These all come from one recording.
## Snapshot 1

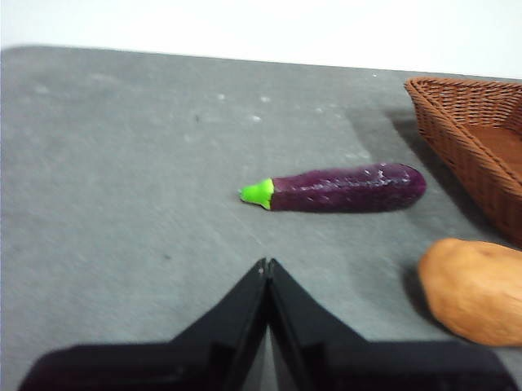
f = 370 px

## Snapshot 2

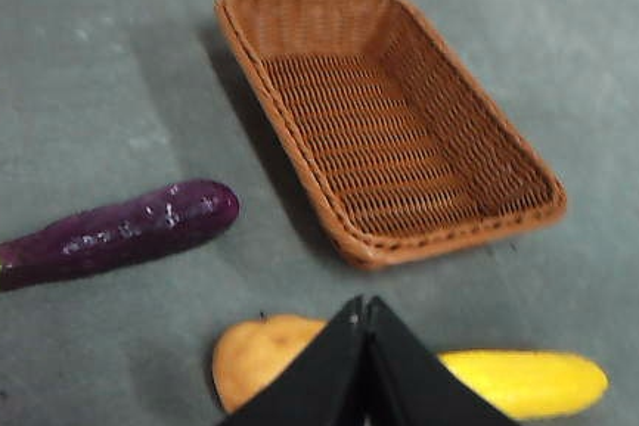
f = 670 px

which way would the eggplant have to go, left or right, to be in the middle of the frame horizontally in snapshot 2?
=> right
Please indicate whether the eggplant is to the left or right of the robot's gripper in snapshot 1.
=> right
